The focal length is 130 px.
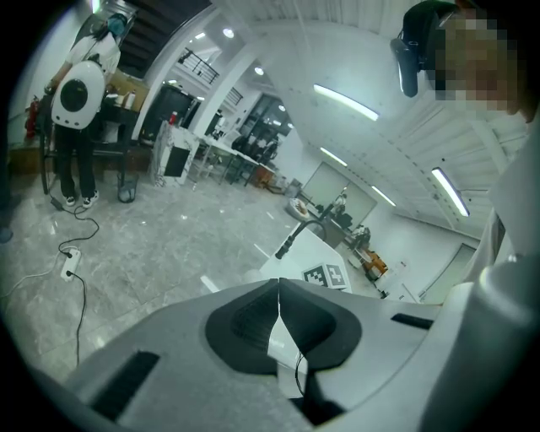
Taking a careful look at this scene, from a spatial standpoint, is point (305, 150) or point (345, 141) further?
point (305, 150)

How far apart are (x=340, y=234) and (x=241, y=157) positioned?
277.3 cm

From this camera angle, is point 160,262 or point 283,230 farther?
point 283,230

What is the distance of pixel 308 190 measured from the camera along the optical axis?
17.668ft

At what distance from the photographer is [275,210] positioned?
3390 mm

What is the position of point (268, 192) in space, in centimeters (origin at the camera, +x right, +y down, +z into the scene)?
(-19.9, -89.4, 460.3)

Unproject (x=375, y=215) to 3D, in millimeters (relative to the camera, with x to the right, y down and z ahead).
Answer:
(4207, -71, 4494)

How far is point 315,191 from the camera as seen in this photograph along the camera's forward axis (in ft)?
17.393

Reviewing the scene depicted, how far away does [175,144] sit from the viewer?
4.045 feet

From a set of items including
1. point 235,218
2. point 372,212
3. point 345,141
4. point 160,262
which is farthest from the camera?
point 372,212

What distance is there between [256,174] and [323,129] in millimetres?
2654

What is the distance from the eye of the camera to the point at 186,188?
1775 millimetres

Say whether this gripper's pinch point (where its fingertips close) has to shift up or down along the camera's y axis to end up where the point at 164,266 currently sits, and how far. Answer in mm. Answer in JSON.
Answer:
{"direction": "down", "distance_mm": 319}

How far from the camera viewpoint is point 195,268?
92.7 centimetres

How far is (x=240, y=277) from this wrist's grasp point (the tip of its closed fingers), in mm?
1194

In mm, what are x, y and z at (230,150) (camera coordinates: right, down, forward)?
(-891, -1371, 2379)

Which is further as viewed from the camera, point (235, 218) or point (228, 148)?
point (228, 148)

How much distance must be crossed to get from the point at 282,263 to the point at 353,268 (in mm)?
3679

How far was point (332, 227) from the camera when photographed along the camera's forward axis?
2398 millimetres

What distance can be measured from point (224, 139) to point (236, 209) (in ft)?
5.805

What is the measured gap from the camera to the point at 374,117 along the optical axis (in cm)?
137.8

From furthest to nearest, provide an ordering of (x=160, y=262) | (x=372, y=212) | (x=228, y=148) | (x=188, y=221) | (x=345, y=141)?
(x=372, y=212) → (x=345, y=141) → (x=228, y=148) → (x=188, y=221) → (x=160, y=262)

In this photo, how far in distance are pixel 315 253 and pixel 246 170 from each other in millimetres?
3114

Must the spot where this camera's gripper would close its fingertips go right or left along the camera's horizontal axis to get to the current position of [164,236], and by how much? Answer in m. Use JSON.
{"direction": "left", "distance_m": 1.010}

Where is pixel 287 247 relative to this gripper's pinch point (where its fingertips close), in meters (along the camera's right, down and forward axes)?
(0.070, 0.128, 0.638)

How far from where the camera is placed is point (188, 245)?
3.485 ft

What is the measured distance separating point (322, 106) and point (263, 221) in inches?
121.69
